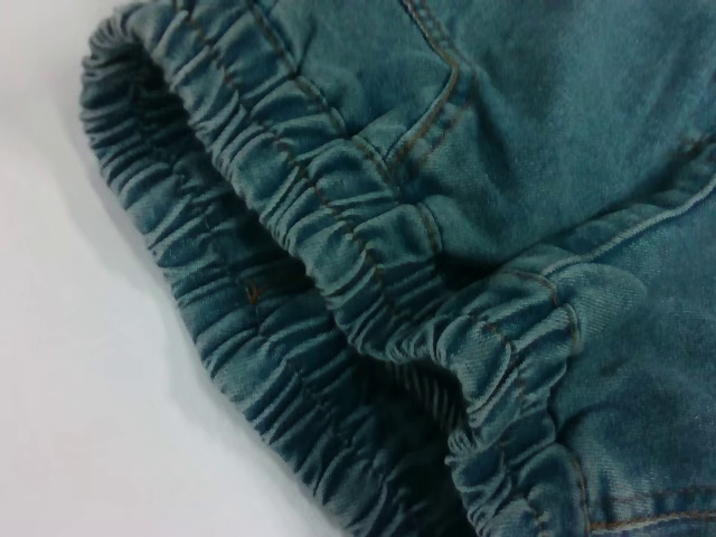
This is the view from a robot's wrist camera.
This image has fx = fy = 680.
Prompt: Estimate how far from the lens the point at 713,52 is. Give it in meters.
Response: 0.260 m.

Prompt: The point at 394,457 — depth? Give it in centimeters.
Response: Somewhere near 18.9 cm.

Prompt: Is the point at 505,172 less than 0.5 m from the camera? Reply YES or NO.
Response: YES

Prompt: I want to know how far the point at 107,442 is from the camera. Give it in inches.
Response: Estimated at 7.0 in.

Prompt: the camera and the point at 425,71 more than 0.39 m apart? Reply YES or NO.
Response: NO

